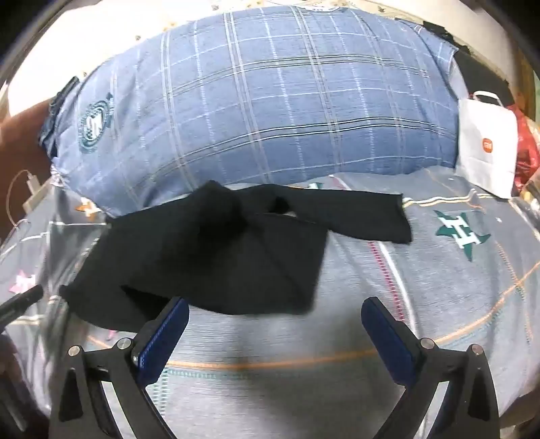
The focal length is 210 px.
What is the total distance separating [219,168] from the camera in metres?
0.40

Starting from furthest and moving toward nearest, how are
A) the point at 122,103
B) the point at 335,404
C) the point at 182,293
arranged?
the point at 122,103 → the point at 182,293 → the point at 335,404

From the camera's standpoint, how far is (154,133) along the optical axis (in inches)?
13.86

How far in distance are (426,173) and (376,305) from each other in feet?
1.42

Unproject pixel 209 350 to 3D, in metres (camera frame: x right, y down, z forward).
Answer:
(-0.055, 0.100, 0.161)

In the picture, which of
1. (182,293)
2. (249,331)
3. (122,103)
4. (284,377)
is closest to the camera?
(284,377)

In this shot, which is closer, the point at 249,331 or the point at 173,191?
the point at 249,331

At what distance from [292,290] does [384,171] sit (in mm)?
374

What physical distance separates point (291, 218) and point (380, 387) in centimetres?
20.9

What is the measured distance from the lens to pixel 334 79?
1.040ft

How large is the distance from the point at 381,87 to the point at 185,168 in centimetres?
45.8

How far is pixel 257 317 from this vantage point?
0.596ft

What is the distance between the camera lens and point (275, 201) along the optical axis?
0.897 feet

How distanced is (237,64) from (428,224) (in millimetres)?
444

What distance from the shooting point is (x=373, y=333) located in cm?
9.1

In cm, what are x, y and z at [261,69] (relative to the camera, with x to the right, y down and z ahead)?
(-2.0, -33.7, 31.3)

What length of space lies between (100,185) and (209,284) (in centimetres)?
44.8

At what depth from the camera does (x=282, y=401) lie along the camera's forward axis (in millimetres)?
123

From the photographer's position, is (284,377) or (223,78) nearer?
(284,377)

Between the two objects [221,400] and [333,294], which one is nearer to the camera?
[221,400]

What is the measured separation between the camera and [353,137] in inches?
14.44

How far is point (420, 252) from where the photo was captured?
0.654ft

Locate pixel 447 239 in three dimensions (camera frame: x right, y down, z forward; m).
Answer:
(0.231, 0.001, 0.202)
